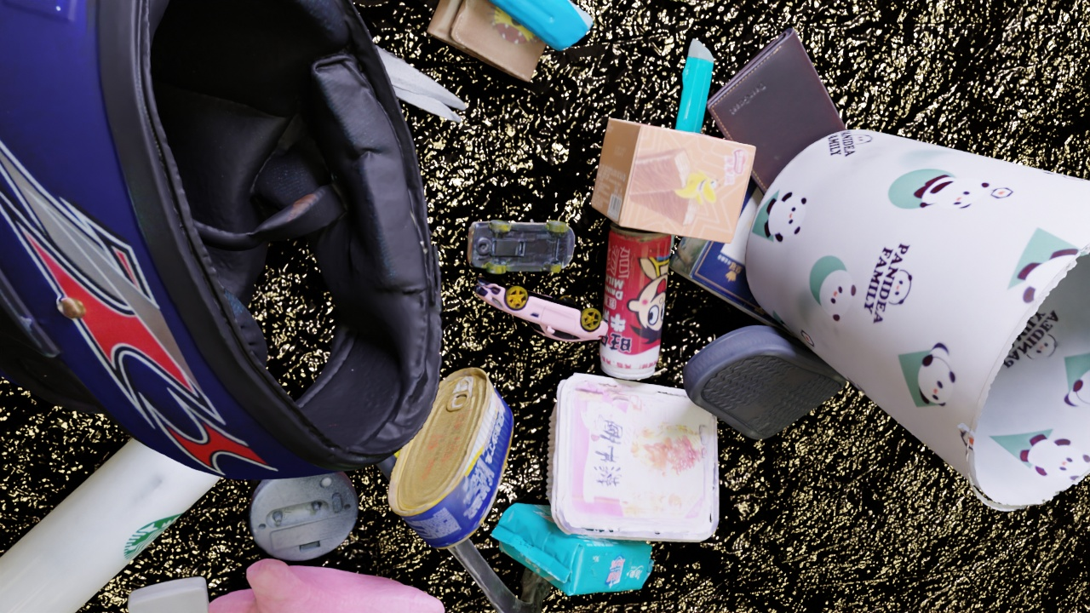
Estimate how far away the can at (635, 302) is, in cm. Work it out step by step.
Endpoints: (641, 231), (625, 379)
Real size ≈ 13.1 cm
Apparent size = √((641 − 625)² + (379 − 231)²) = 149 px
Focal length ≈ 780 px
Depth = focal length × real size / apparent size = 780 × 13.1 / 149 = 68.6 cm
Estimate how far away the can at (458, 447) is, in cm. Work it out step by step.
Endpoints: (498, 393), (414, 531)
Real size ≈ 12.8 cm
Apparent size = √((498 − 414)² + (531 − 393)²) = 162 px
Depth = focal length × real size / apparent size = 780 × 12.8 / 162 = 61.6 cm
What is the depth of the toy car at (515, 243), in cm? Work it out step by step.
Endpoints: (467, 247), (575, 247)
Real size ≈ 8.7 cm
Apparent size = 575 − 467 = 108 px
Depth = focal length × real size / apparent size = 780 × 8.7 / 108 = 62.8 cm
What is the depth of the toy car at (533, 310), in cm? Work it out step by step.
Endpoints: (475, 293), (606, 333)
Real size ≈ 11.5 cm
Apparent size = √((606 − 475)² + (333 − 293)²) = 137 px
Depth = focal length × real size / apparent size = 780 × 11.5 / 137 = 65.5 cm
